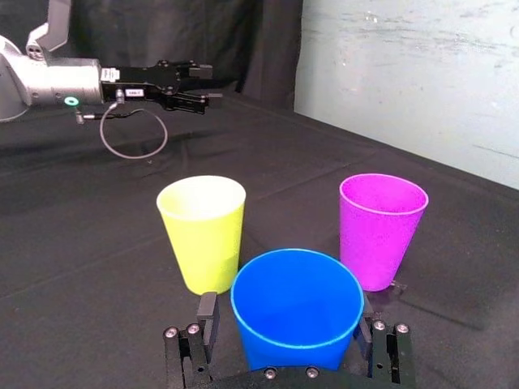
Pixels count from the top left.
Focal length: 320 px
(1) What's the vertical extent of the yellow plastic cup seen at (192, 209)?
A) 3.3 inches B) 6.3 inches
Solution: A) 3.3 inches
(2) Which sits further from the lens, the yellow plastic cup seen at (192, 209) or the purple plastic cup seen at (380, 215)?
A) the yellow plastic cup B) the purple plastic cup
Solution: A) the yellow plastic cup
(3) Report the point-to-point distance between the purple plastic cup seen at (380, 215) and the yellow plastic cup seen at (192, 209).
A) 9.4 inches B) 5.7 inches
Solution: B) 5.7 inches
